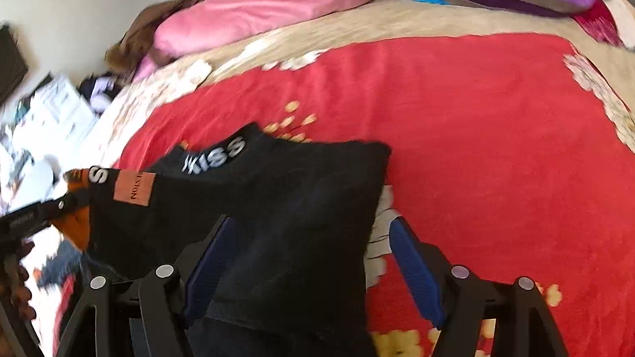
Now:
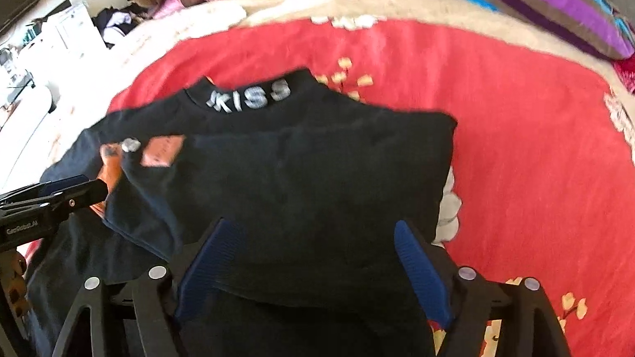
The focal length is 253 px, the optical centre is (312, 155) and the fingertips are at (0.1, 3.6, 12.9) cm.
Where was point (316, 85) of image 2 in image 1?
[263, 137]
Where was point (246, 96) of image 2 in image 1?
[209, 157]
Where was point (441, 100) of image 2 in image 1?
[378, 121]
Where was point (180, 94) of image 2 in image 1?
[161, 161]
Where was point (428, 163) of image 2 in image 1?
[363, 188]
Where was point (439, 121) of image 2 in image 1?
[371, 147]
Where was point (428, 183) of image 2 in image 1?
[363, 207]
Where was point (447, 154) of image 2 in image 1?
[380, 176]
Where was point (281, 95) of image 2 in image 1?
[238, 151]
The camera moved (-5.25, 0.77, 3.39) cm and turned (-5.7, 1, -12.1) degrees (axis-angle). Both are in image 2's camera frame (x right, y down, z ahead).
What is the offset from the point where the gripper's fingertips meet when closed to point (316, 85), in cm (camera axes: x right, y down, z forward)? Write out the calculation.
Same point in image 1: (263, 137)
Lens distortion: small
Corrected for the turn = (263, 137) rotated by (5.7, -1, 12.1) degrees = (265, 101)
Shift in x = 265 − 316 = -51 px
Pixels from centre = 265 − 312 = -47 px
Depth = (focal length × move right − pixels from centre × move ahead) ÷ shift = (253 × (-5.25) − (-47) × 3.39) ÷ (-51) = (-1328.25 − (-159.33)) ÷ (-51) = -1168.92 ÷ (-51) = 22.9 cm
Right of the camera ≈ 0.3 cm
Down from the camera ≈ -6.5 cm
Offset = (right, down, depth) − fingertips = (0.3, -6.5, 22.9) − (0.1, 3.6, 12.9) = (0.2, -10.1, 10.0) cm
Would the fingertips close on that exact spot? no
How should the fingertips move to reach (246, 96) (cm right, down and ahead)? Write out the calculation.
Same point in image 1: (209, 157)
Lens distortion: too large to triangulate
Estimated depth ≈ 23.6 cm
Right of the camera ≈ -6.4 cm
Down from the camera ≈ -5.8 cm
Offset = (right, down, depth) − fingertips = (-6.4, -5.8, 23.6) − (0.1, 3.6, 12.9) = (-6.5, -9.4, 10.7) cm
Would the fingertips close on that exact spot? no
